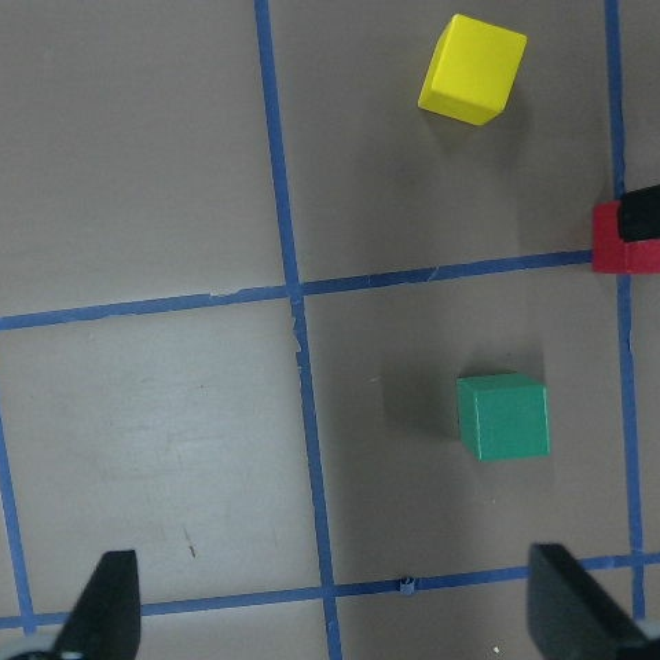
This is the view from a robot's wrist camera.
Seen from the wrist camera, the yellow block at (475, 62) is offset from the fingertips by 10.9 cm right.
Straight-line range from the fingertips to the green block at (502, 409): 29.8 cm.
To point right at the yellow block at (475, 62), the image-frame shift for the gripper is up.
The forward distance from the fingertips along the gripper's axis to the yellow block at (475, 62) is 26.6 cm.
